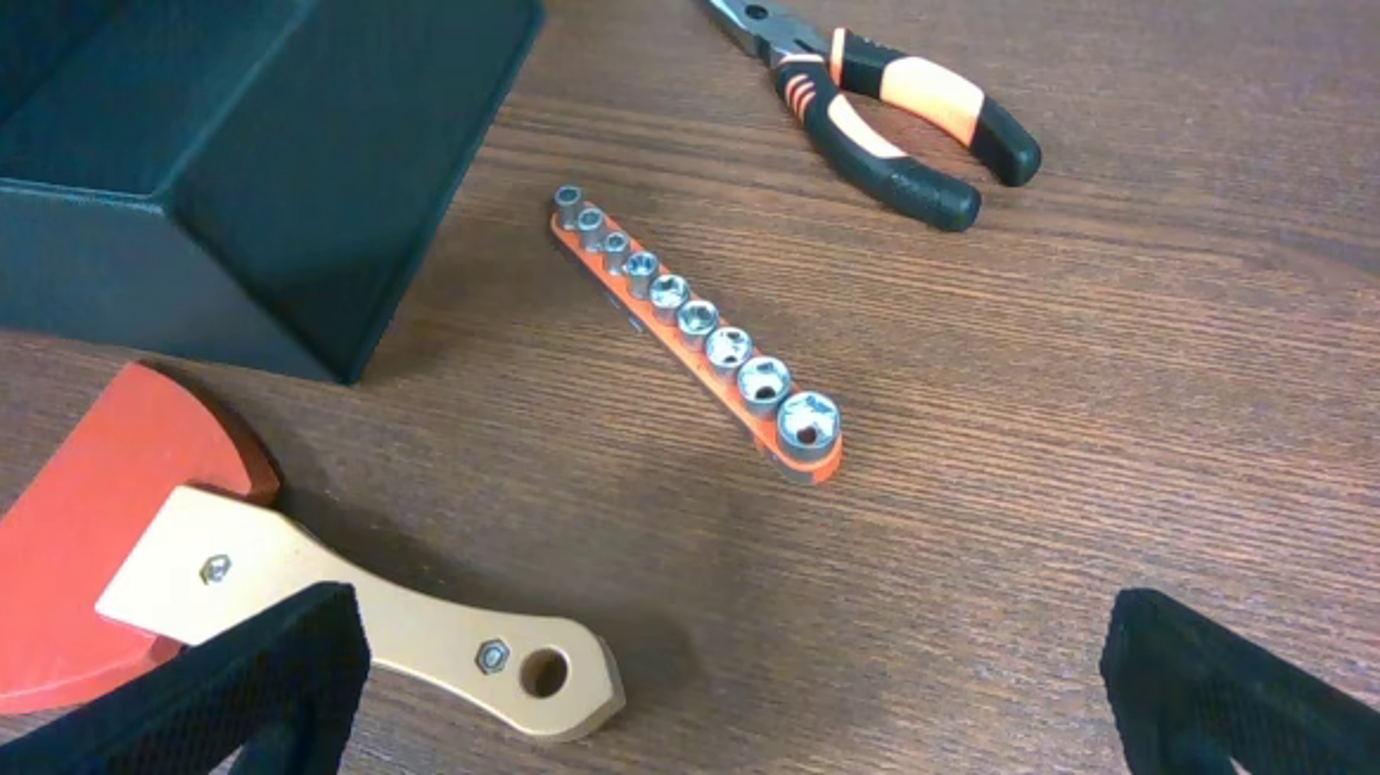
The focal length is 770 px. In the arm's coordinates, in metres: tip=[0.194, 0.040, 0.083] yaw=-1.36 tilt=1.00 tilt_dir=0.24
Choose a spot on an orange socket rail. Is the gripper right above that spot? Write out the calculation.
Orange socket rail: pixel (805, 470)
Going straight down, the gripper lands at: (756, 723)
Gap right in the picture ≈ 0.013 m
Gap up in the picture ≈ 0.057 m
Picture right, in the arm's axes = (cos(yaw), sin(yaw)) = (cos(-1.36), sin(-1.36)) = (0.209, -0.978)
Picture up, in the arm's axes = (-sin(yaw), cos(yaw)) = (0.978, 0.209)
Move = gap right · picture right + gap up · picture up = 0.013 · (0.209, -0.978) + 0.057 · (0.978, 0.209) = (0.058, -0.001) m
Goal = tip + move = (0.194, 0.040) + (0.058, -0.001) = (0.252, 0.039) m
Distance to move = √(0.058² + (-0.001)²) = 0.058 m
Lined up (within 0.02 m)? 0.058 ≥ 0.02, so no
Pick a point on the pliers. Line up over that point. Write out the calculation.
Pliers: pixel (816, 65)
Going straight down, the gripper lands at: (756, 723)
Gap right in the picture ≈ 0.025 m
Gap up in the picture ≈ 0.207 m
Picture right, in the arm's axes = (cos(yaw), sin(yaw)) = (cos(-1.36), sin(-1.36)) = (0.209, -0.978)
Picture up, in the arm's axes = (-sin(yaw), cos(yaw)) = (0.978, 0.209)
Move = gap right · picture right + gap up · picture up = 0.025 · (0.209, -0.978) + 0.207 · (0.978, 0.209) = (0.208, 0.019) m
Goal = tip + move = (0.194, 0.040) + (0.208, 0.019) = (0.402, 0.059) m
Distance to move = √(0.208² + 0.019²) = 0.209 m
Already lined up (within 0.02 m)? 0.209 ≥ 0.02, so no
